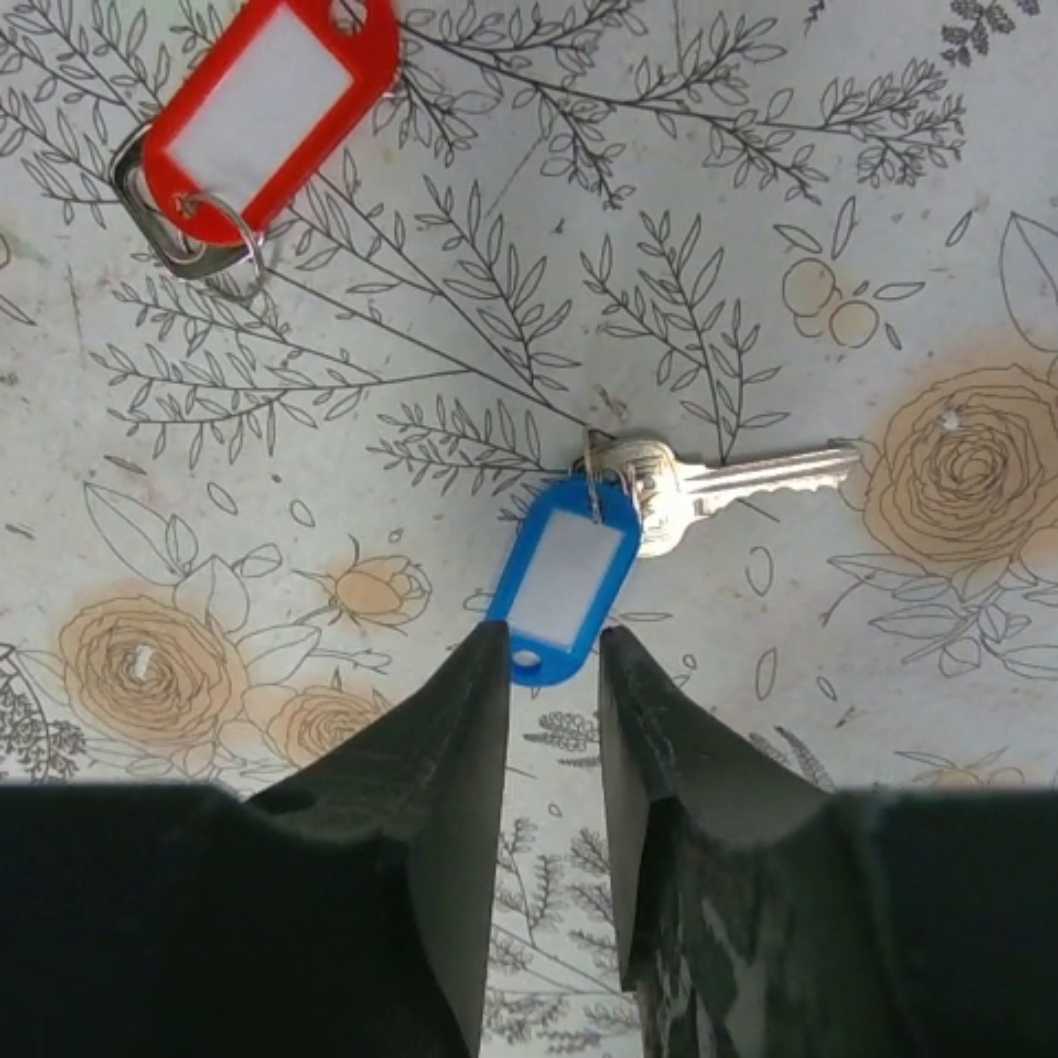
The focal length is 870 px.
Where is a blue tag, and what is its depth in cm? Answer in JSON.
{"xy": [571, 560], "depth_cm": 16.7}
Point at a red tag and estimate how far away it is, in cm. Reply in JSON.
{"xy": [287, 82], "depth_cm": 12.9}
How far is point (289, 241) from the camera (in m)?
0.14
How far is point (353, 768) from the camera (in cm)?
8.5
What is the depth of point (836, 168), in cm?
13.6
